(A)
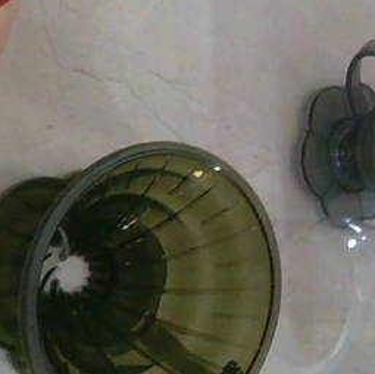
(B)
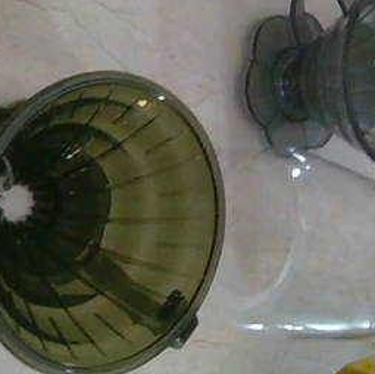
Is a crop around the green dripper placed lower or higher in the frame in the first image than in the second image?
Lower
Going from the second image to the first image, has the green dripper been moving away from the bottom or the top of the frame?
The top
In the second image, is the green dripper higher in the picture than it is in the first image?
Yes
